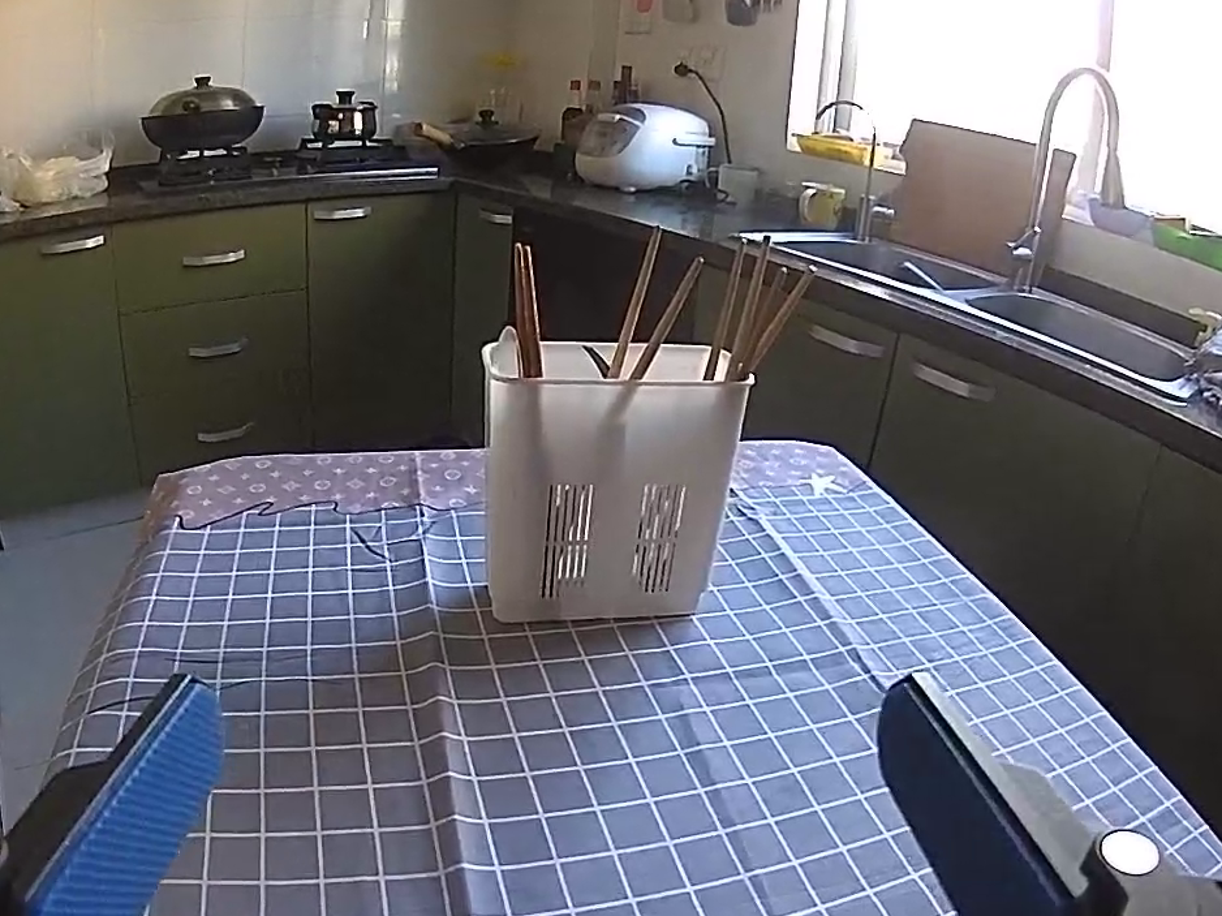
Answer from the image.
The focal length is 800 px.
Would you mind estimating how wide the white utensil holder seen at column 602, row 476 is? Maybe 13.6 centimetres.
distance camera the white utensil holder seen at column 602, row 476 It's roughly 43.3 centimetres from the lens.
